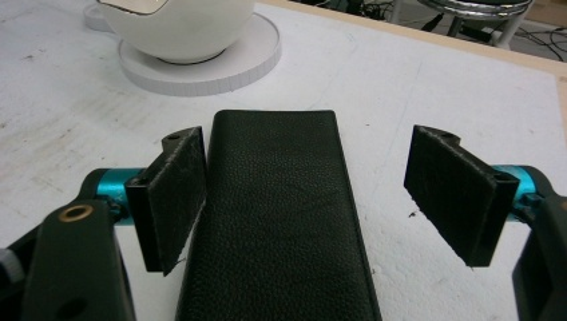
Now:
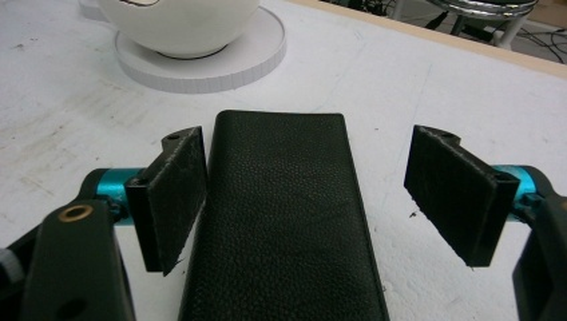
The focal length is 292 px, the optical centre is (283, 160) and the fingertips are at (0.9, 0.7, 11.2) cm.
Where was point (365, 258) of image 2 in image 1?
[354, 242]
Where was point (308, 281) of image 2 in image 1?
[299, 263]
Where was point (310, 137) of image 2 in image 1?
[303, 132]
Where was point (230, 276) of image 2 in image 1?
[226, 259]
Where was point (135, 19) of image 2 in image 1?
[137, 27]
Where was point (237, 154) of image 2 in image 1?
[233, 149]
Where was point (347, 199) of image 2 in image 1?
[336, 189]
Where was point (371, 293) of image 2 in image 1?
[358, 273]
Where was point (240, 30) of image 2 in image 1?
[236, 35]
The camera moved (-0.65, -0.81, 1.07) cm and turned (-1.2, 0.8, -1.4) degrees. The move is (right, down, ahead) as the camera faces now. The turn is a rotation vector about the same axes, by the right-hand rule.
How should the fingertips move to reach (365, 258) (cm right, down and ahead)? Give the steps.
Same point in image 1: (354, 242)
Lens distortion: small
With the camera's turn undone = (354, 242) rotated by (1.2, -0.8, 1.4) degrees = (347, 237)
Disparity in y = 237 - 258 = -21 px
Pixels from centre = 237 - 160 = 77 px
Depth = (focal length * move down - pixels from centre * move ahead) / disparity = (292 * (-0.81) - 77 * 1.07) / (-21) = (-236.52 - 82.39) / (-21) = -318.91 / (-21) = 15.2 cm
Right of the camera = (x - centre x) * depth / focal length = (365 - 283) * 15.2 / 292 = 4.3 cm
Down from the camera = (y - centre y) * depth / focal length = (258 - 160) * 15.2 / 292 = 5.1 cm
Offset = (right, down, depth) - fingertips = (4.3, 5.1, 15.2) - (0.9, 0.7, 11.2) = (3.4, 4.4, 4.0) cm
Between the fingers? no
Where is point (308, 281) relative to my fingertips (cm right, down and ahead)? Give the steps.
Same point in image 1: (299, 263)
Lens distortion: small
With the camera's turn undone = (299, 263) rotated by (1.2, -0.8, 1.4) degrees = (292, 256)
Disparity in y = 256 - 281 = -25 px
Pixels from centre = 256 - 160 = 96 px
Depth = (focal length * move down - pixels from centre * move ahead) / disparity = (292 * (-0.81) - 96 * 1.07) / (-25) = (-236.52 - 102.72) / (-25) = -339.24 / (-25) = 13.6 cm
Right of the camera = (x - centre x) * depth / focal length = (308 - 283) * 13.6 / 292 = 1.2 cm
Down from the camera = (y - centre y) * depth / focal length = (281 - 160) * 13.6 / 292 = 5.6 cm
Offset = (right, down, depth) - fingertips = (1.2, 5.6, 13.6) - (0.9, 0.7, 11.2) = (0.3, 4.9, 2.4) cm
Between the fingers? no
